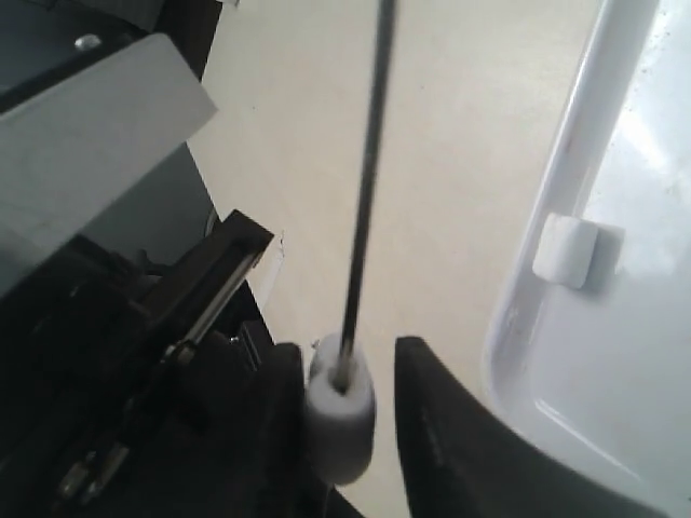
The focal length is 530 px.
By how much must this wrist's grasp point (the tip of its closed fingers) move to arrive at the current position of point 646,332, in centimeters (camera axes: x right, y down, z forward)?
(10.5, 0.1, 7.0)

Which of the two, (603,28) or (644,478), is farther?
(603,28)

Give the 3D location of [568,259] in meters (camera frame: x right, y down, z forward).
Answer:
(0.088, 0.009, 0.210)

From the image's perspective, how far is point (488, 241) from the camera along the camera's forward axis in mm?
259

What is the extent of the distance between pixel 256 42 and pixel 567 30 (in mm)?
393

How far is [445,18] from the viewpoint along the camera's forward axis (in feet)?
0.999

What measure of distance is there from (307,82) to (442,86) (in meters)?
0.176

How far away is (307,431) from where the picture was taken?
0.319ft

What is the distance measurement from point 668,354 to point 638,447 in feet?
0.114

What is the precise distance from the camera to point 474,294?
0.860ft

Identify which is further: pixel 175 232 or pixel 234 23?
pixel 175 232

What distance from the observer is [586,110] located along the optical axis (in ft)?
0.710

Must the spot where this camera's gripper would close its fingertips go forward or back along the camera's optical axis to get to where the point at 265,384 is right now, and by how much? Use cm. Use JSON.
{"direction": "back", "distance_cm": 2.5}

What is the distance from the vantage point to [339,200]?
38.1 centimetres

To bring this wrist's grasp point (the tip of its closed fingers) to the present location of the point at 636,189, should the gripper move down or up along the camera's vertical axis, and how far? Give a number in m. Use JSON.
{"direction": "up", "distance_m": 0.051}

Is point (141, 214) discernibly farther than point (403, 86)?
Yes

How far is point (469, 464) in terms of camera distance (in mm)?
70

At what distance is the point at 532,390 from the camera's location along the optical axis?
0.227 m

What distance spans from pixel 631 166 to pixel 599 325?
0.061 meters

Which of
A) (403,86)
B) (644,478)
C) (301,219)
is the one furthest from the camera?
(301,219)

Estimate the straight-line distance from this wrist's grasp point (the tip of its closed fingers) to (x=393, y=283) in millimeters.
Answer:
199

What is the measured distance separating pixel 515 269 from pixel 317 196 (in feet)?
0.670

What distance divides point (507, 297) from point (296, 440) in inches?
6.22

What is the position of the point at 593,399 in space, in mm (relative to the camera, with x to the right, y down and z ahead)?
(95, 62, 204)

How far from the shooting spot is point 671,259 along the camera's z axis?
0.186 meters

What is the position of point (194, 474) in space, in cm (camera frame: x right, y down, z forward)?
(-1.9, 3.1, 7.0)

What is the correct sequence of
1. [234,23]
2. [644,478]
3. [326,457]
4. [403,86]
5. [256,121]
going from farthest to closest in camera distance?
[234,23] → [256,121] → [403,86] → [644,478] → [326,457]
